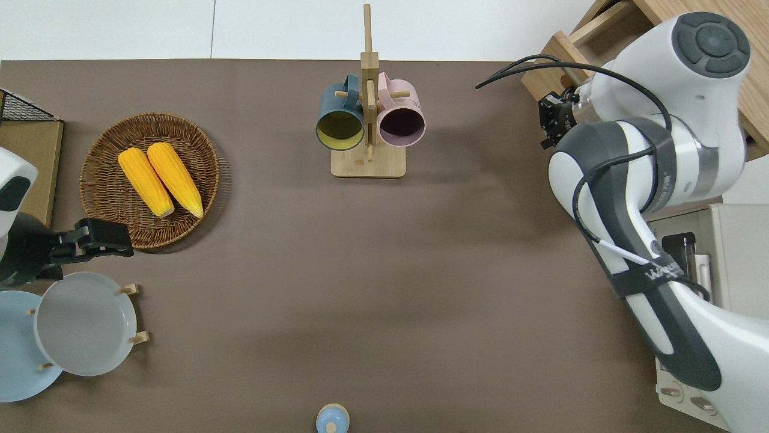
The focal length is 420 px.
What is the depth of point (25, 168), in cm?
34.8
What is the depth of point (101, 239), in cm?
43.4
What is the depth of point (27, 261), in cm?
38.2
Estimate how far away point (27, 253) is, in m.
0.38
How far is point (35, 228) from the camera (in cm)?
39.5
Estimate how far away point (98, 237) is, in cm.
43.1
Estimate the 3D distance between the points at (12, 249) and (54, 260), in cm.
6.9
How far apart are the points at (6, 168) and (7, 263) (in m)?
0.09
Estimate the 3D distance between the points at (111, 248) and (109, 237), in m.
0.02
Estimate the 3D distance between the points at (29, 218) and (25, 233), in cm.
2.4
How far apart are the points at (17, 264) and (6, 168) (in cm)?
9.0
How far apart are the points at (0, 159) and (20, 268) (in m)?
0.10
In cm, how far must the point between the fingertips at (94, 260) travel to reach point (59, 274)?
4.2
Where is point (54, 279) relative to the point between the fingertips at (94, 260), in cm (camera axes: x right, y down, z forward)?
-3.7, 2.2, -1.5
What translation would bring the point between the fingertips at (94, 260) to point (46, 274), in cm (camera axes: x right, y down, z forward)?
-3.8, 1.4, -2.7
